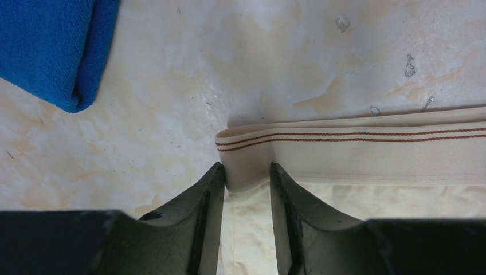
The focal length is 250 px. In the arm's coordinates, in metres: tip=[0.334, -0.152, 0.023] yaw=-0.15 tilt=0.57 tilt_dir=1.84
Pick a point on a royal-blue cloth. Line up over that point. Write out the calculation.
Royal-blue cloth: pixel (56, 31)
Spot straight below the gripper: (247, 169)
Gap right in the image ≈ -0.097 m
Gap up in the image ≈ 0.076 m
Image right, in the arm's axes = (cos(yaw), sin(yaw)) = (cos(-0.15), sin(-0.15)) = (0.989, -0.149)
Image up, in the arm's axes = (-sin(yaw), cos(yaw)) = (0.149, 0.989)
Move = gap right * image right + gap up * image up = -0.097 * (0.989, -0.149) + 0.076 * (0.149, 0.989) = (-0.085, 0.090) m
Target = tip + move = (0.334, -0.152) + (-0.085, 0.090) = (0.249, -0.062) m
Length of the move = sqrt((-0.085)^2 + 0.090^2) = 0.124 m
Lined up to begin with (within 0.02 m)? 0.124 >= 0.02, so no
